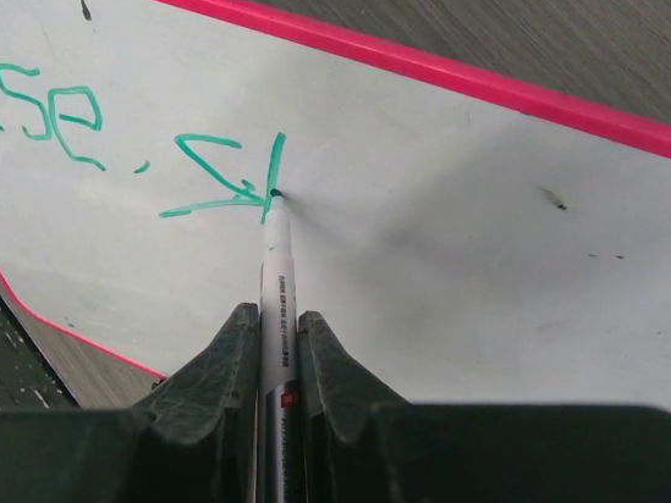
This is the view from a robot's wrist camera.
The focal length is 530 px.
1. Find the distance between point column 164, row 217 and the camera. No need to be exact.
22 cm.
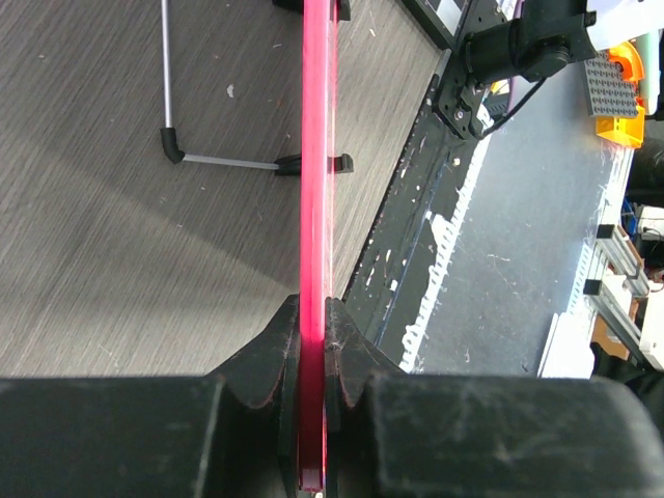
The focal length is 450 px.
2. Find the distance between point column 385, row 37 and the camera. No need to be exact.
47 cm.
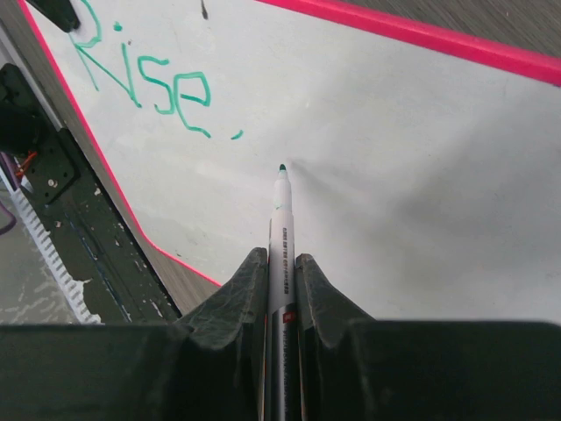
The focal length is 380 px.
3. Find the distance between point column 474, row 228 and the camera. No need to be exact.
16 cm.
